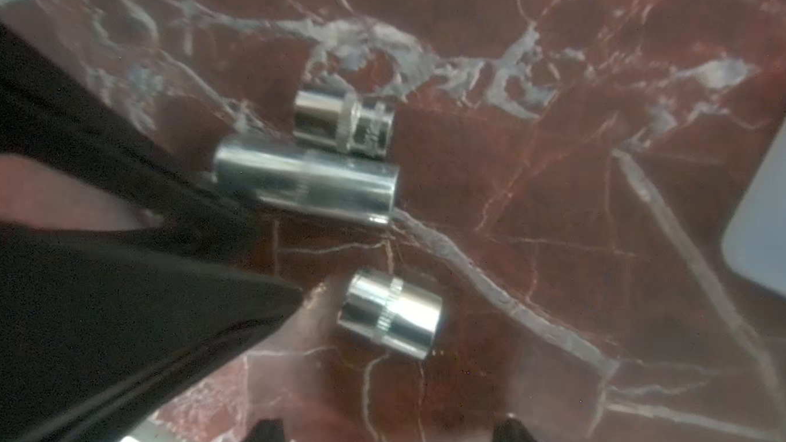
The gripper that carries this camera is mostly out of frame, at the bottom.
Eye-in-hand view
Does the direction the gripper faces take it within 37 mm of the shorter socket at 392,312?
Answer:
yes
How far must I push the gripper forward so the fingertips line up with the shorter socket at 392,312?
Answer:
approx. 18 mm
